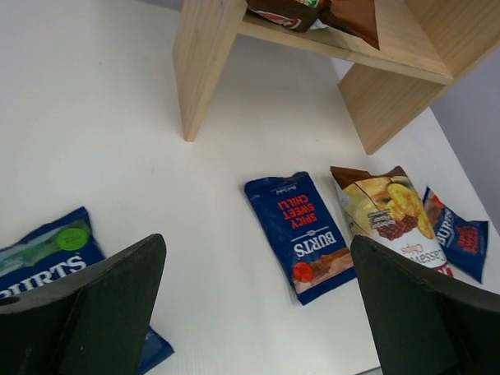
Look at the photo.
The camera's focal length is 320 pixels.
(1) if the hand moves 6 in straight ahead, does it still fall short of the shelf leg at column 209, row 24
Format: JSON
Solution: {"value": true}
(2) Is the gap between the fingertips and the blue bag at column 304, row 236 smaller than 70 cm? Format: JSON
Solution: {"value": true}
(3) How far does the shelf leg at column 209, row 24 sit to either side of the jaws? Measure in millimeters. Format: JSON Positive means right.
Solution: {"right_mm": -68}
